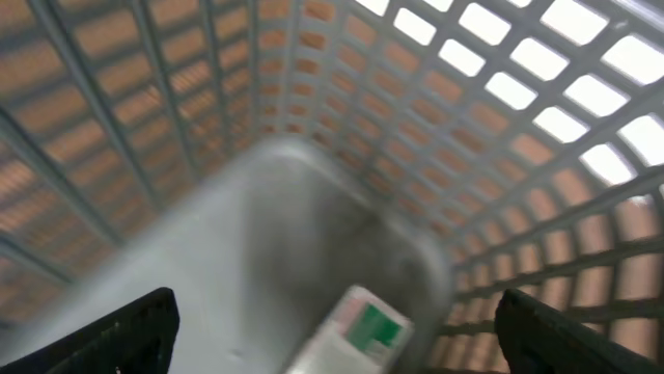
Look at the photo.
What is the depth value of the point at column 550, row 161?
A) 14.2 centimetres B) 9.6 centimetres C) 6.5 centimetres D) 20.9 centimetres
D

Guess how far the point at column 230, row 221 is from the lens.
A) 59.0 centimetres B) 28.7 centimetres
B

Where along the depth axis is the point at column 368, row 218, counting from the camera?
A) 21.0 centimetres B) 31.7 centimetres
B

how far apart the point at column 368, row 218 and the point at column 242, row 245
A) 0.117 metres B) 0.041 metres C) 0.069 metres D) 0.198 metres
A

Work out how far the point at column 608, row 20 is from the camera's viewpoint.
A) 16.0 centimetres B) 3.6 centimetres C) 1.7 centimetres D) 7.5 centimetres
A

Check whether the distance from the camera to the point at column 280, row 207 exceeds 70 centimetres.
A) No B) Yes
A

